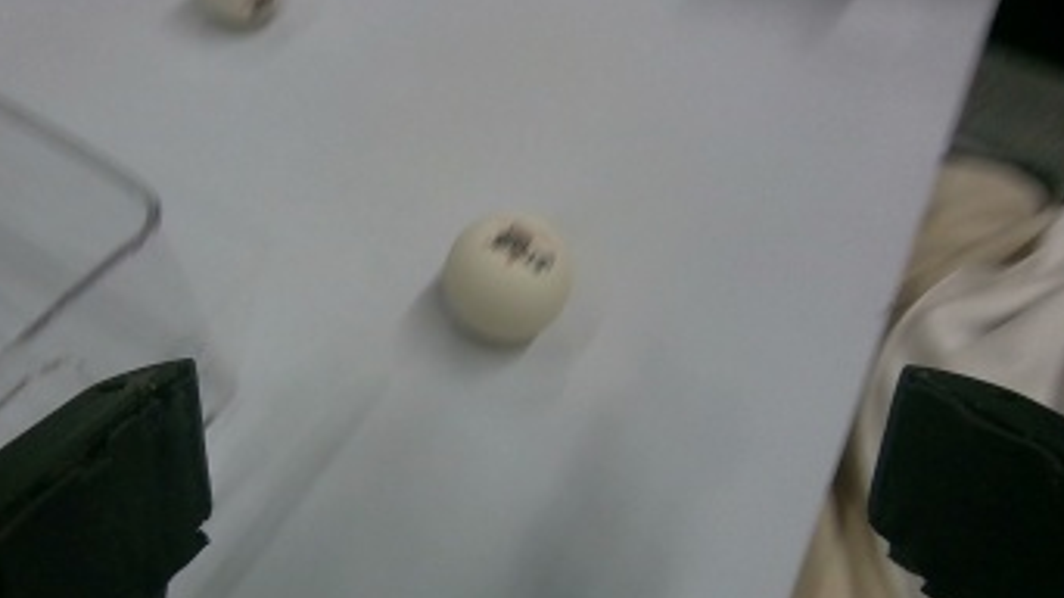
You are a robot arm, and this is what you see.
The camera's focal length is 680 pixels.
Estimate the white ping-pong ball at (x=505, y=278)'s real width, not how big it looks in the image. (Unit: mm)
roughly 40 mm
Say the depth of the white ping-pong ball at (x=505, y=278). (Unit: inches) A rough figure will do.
About 8 in.
